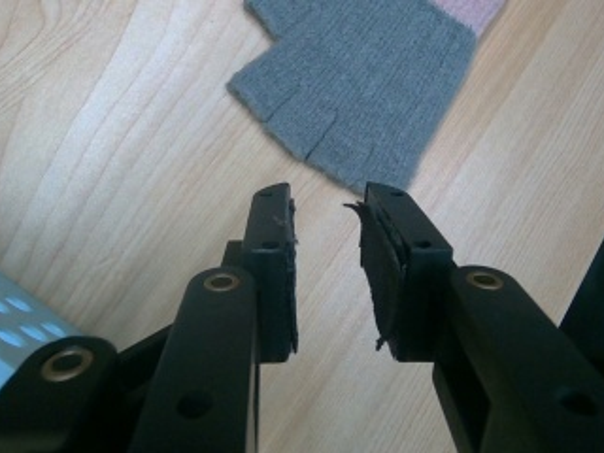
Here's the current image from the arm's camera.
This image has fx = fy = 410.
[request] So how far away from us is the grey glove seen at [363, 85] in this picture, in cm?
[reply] Estimated at 19.3 cm.
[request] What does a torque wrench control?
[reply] How tightly a fastener is turned.
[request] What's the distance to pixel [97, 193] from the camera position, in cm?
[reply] Pixel [97, 193] sits about 17.0 cm away.
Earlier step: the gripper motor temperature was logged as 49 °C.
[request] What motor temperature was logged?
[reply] The logged motor temperature was 49 °C.
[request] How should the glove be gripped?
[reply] Pinch a fold of the knit gently.
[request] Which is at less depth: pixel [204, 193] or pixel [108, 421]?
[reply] Should be pixel [108, 421].
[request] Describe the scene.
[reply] A grey knitted fingerless glove with a pinkish cuff lies on a light wood-grain surface. The two dark jaws of a gripper are open in front of it. Part of a light blue object with holes shows at the left edge, and something dark is at the right edge.
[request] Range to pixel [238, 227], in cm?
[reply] Looks like 17.7 cm.
